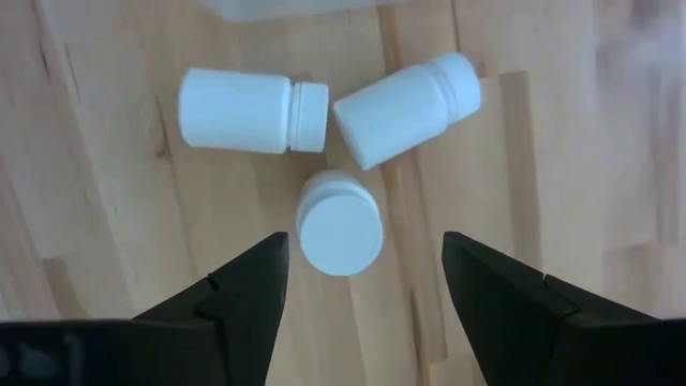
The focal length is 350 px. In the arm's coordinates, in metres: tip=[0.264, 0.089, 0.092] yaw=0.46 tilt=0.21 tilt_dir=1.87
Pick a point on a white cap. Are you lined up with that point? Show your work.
White cap: pixel (339, 218)
Going straight down, the gripper lands at: (363, 221)
Error right in the image ≈ -0.010 m
Error up in the image ≈ 0.002 m
Image right, in the arm's axes = (cos(yaw), sin(yaw)) = (cos(0.46), sin(0.46)) = (0.896, 0.444)
Image up, in the arm's axes = (-sin(yaw), cos(yaw)) = (-0.444, 0.896)
Move = error right × image right + error up × image up = -0.010 × (0.896, 0.444) + 0.002 × (-0.444, 0.896) = (-0.010, -0.003) m
New position = tip + move = (0.264, 0.089) + (-0.010, -0.003) = (0.254, 0.086) m
Distance to move = √((-0.010)² + (-0.003)²) = 0.010 m
Lined up (within 0.02 m)? 0.010 < 0.02, so yes
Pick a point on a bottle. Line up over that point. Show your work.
Bottle: pixel (403, 108)
Going straight down, the gripper lands at: (363, 221)
Error right in the image ≈ 0.022 m
Error up in the image ≈ 0.049 m
Image right, in the arm's axes = (cos(yaw), sin(yaw)) = (cos(0.46), sin(0.46)) = (0.896, 0.444)
Image up, in the arm's axes = (-sin(yaw), cos(yaw)) = (-0.444, 0.896)
Move = error right × image right + error up × image up = 0.022 × (0.896, 0.444) + 0.049 × (-0.444, 0.896) = (-0.002, 0.054) m
New position = tip + move = (0.264, 0.089) + (-0.002, 0.054) = (0.262, 0.143) m
Distance to move = √((-0.002)² + 0.054²) = 0.054 m
Lined up already (within 0.02 m)? 0.054 ≥ 0.02, so no
